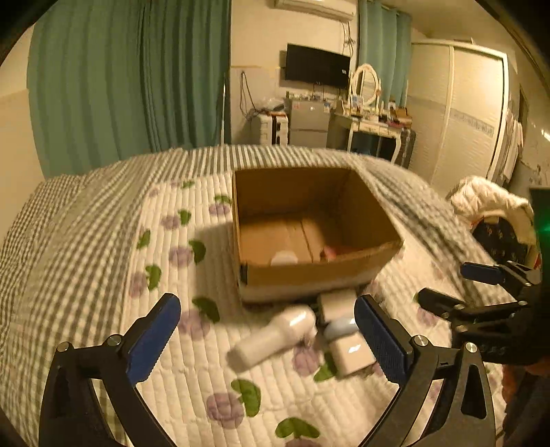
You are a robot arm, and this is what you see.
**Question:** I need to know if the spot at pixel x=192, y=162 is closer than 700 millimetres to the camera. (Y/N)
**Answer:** Y.

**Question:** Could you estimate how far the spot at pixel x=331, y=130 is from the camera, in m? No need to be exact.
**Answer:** Looks like 2.09 metres.

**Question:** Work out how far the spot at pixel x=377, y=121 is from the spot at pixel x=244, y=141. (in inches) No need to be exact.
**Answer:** About 60 inches apart.

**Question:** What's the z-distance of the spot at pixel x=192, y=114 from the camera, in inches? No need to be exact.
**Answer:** 73 inches, roughly.

